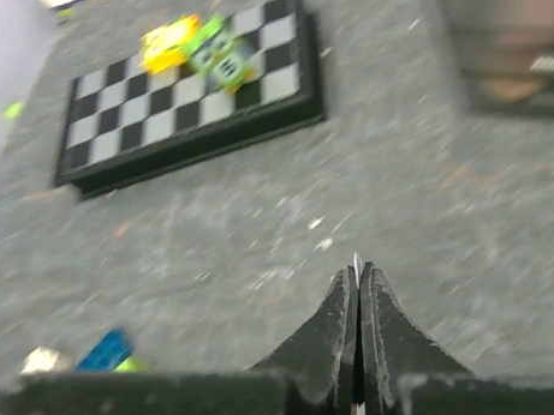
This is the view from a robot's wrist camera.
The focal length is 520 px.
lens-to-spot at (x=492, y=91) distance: 15.9 inches.
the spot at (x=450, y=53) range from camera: 15.0 inches.
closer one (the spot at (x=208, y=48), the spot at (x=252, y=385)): The spot at (x=252, y=385).
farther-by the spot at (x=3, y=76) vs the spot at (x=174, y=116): 11.2 inches.
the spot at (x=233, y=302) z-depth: 18.9 inches.
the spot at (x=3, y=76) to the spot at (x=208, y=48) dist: 19.5 inches.
